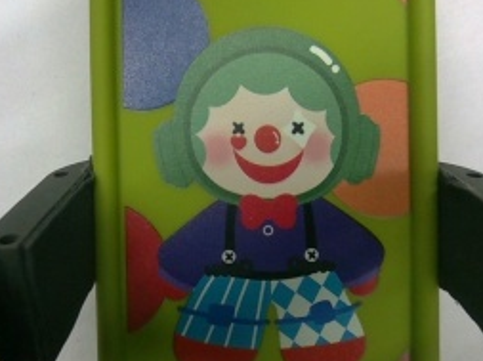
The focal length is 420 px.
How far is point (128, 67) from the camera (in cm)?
8.3
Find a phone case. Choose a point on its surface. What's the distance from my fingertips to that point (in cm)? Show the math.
Where the fingertips would meet: at (262, 182), depth ~ 11.4 cm
Phone case: at (264, 39), depth ~ 8.2 cm
Forward = object depth - fingertip depth = 8.2 - 11.4 = -3.2 cm
Right of the fingertips ~ -0.2 cm
Down from the fingertips ~ -3.0 cm
Straight-line distance = sqrt(forward**2 + right**2 + down**2) = sqrt((-3.2)**2 + (-0.2)**2 + (-3.0)**2) = 4.4 cm
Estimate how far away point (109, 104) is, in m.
0.083
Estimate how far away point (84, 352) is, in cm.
11.4
